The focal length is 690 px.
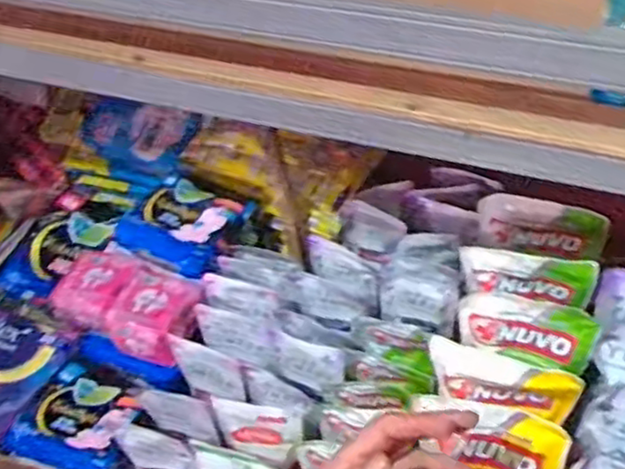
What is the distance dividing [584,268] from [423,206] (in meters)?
0.218

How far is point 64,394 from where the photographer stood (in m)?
0.775

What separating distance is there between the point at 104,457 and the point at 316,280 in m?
0.271

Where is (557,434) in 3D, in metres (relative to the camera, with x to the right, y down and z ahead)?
(0.202, 0.165, 0.558)

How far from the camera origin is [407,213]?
812 millimetres

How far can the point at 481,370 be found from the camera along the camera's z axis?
61.5 centimetres

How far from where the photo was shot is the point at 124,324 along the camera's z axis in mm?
749

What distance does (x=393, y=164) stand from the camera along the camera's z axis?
31.73 inches

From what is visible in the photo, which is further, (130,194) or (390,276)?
(130,194)

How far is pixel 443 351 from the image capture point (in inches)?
24.24

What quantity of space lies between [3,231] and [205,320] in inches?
13.37

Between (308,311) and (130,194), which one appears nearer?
(308,311)

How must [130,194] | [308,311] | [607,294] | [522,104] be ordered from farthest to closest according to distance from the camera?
[130,194] → [308,311] → [607,294] → [522,104]

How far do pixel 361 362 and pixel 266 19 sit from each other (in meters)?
0.388

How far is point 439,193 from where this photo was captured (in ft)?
2.624

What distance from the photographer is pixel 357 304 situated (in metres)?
0.775

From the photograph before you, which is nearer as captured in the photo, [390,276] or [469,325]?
[469,325]

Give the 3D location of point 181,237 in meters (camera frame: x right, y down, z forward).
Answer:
(-0.144, 0.003, 0.789)

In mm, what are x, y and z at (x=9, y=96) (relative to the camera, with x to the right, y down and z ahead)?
(-406, -187, 975)

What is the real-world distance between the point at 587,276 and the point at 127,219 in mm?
514

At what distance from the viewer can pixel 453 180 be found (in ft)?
2.626

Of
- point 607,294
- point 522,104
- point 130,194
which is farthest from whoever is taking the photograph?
point 130,194

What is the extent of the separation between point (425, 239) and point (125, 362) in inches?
14.15
